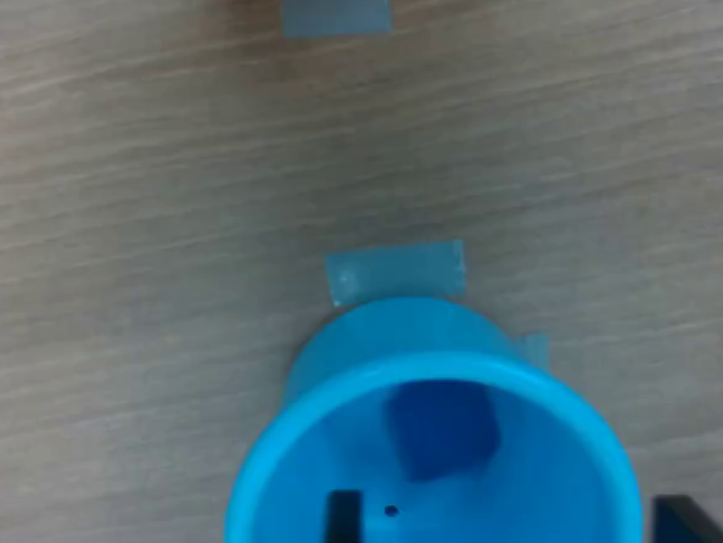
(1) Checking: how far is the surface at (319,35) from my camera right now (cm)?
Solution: ~21.8 cm
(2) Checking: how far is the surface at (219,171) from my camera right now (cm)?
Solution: ~22.8 cm
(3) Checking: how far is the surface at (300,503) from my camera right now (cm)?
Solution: ~22.9 cm
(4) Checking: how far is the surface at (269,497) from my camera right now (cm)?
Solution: ~19.3 cm
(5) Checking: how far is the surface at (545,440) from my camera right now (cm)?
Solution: ~22.1 cm
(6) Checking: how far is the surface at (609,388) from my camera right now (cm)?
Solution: ~25.2 cm
